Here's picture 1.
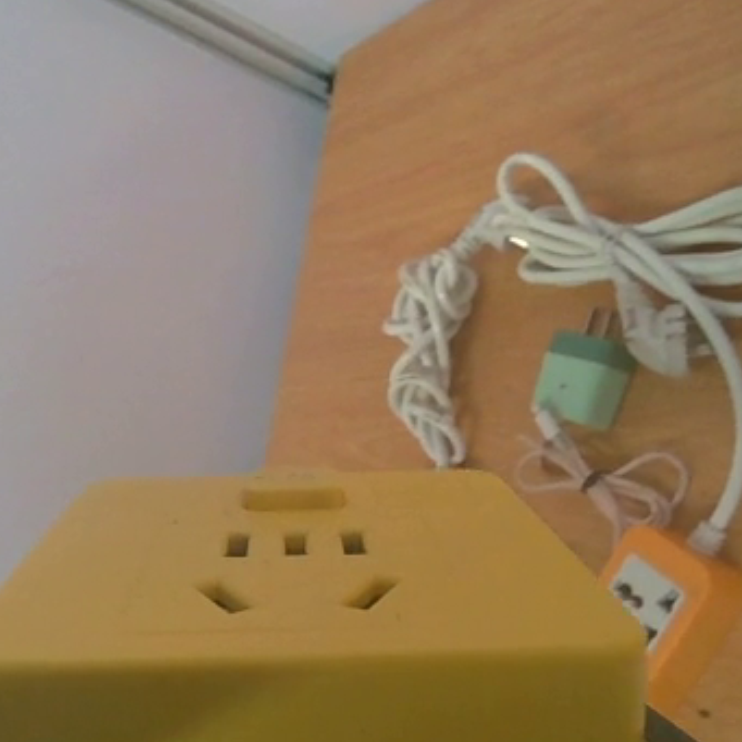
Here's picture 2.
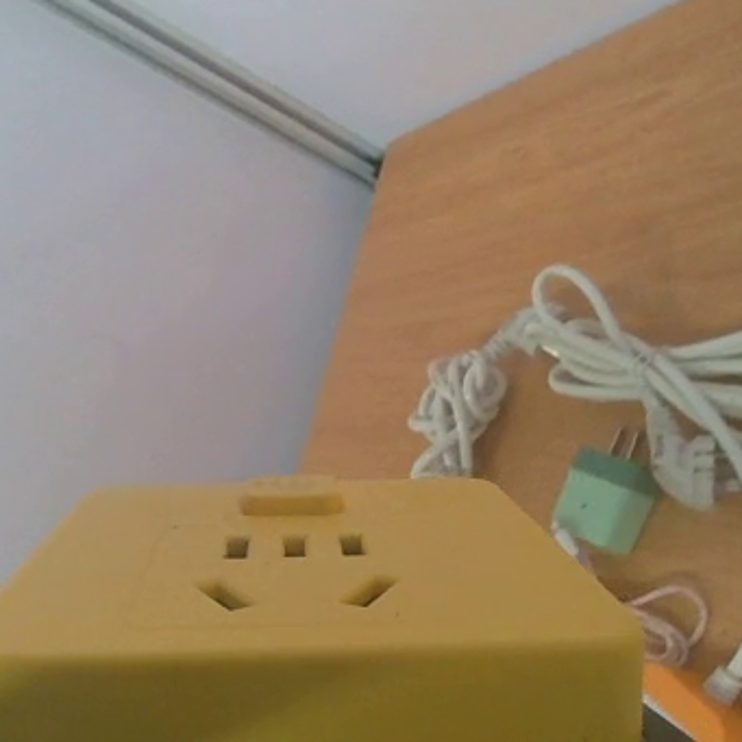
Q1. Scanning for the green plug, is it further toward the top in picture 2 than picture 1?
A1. No.

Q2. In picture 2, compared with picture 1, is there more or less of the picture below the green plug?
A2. Less.

